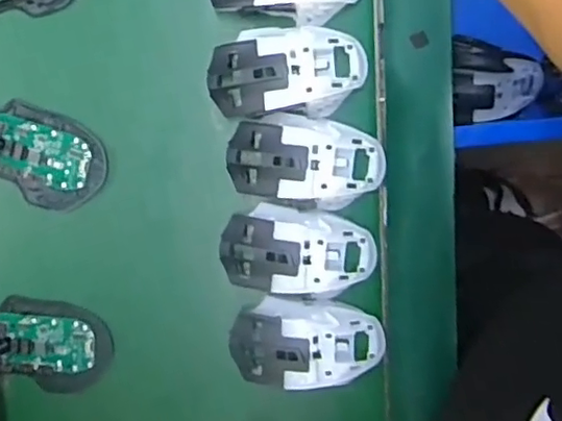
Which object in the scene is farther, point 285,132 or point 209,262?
point 209,262

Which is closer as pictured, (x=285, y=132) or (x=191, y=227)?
(x=285, y=132)

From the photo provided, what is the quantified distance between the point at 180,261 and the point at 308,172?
0.133 metres

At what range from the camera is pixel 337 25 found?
0.464 m

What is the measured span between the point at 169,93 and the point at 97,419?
27.6cm

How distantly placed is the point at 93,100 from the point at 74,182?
6.8cm

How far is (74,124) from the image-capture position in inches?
18.88

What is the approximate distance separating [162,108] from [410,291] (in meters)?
0.241

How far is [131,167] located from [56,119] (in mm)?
71

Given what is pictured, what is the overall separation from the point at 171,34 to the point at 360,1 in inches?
5.79

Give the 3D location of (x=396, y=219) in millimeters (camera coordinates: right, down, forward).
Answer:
(88, 7, 472)

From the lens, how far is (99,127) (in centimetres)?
48.0

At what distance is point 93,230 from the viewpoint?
488mm

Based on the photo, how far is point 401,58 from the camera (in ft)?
1.509

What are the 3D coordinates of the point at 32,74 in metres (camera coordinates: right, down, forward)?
(-0.200, -0.110, 0.480)

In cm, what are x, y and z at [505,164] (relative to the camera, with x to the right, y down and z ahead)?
(39.4, -8.2, 109.8)

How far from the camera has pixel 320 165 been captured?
44.3cm

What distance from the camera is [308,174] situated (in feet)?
1.449

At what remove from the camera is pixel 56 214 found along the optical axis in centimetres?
48.6

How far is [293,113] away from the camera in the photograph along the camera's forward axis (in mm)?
460
